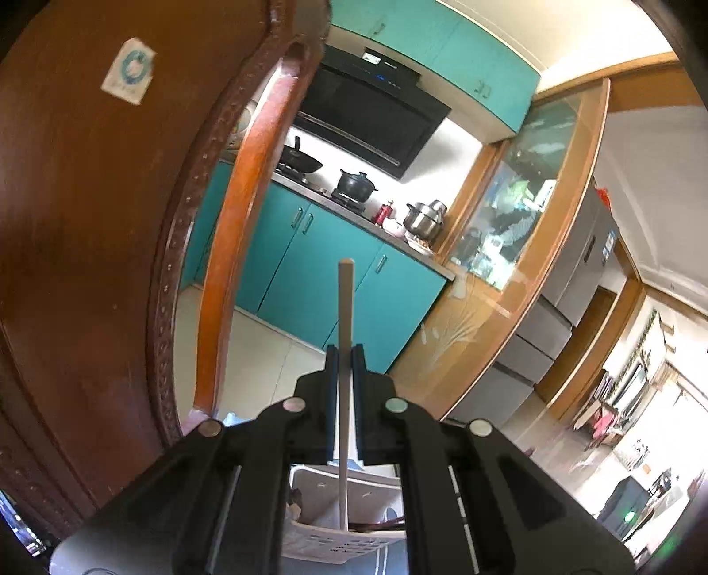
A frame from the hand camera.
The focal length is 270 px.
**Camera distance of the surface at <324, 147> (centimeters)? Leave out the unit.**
166

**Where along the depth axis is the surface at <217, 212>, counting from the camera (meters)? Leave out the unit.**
1.29

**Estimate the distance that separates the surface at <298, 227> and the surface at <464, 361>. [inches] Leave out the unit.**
40

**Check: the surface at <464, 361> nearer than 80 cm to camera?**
no

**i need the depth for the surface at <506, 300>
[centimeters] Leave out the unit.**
96

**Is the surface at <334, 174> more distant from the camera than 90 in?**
no

